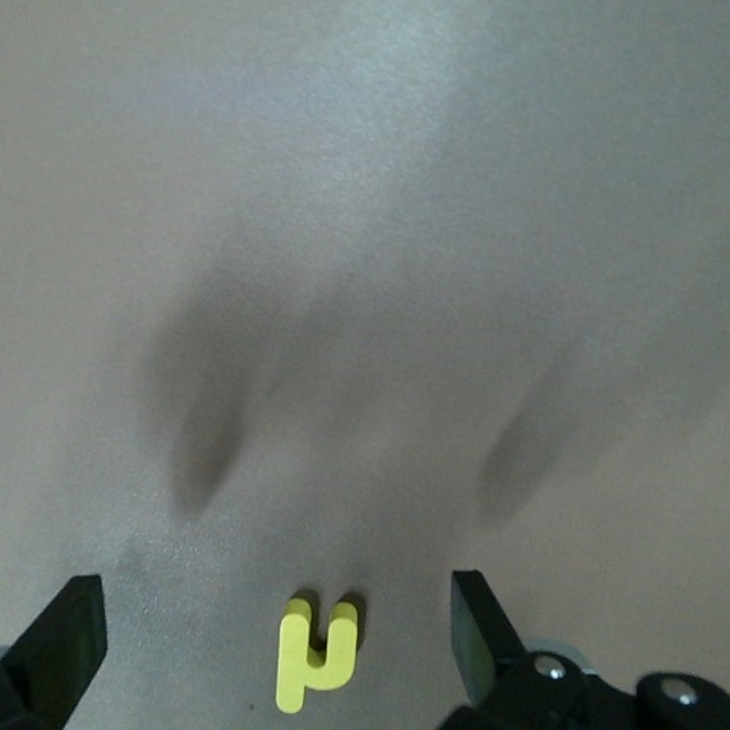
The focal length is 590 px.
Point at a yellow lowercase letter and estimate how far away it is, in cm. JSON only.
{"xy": [315, 656], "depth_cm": 17.9}
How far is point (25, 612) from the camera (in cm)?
18.5
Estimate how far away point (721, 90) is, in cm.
15.0
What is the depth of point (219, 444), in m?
0.173
